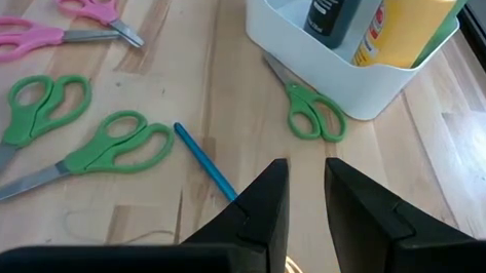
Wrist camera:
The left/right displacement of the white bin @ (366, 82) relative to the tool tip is six centimetres to the right.
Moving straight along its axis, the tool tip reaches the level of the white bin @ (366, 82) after nineteen centimetres.
